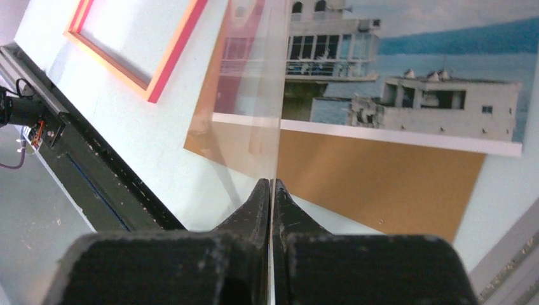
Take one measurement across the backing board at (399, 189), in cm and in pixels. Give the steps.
Actual span ≈ 23.0 cm
Edges: (278, 175), (469, 197)
Apparent span = sqrt((469 - 278)^2 + (197 - 175)^2) = 192 px
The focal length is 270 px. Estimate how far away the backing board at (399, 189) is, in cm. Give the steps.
Depth = focal length * actual span / apparent span = 270 * 23.0 / 192 = 32.3 cm
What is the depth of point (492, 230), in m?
0.290
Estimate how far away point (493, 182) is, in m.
0.292
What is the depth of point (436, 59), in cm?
32.1
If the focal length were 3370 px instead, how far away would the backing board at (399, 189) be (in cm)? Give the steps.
Depth = focal length * actual span / apparent span = 3370 * 23.0 / 192 = 403.7 cm
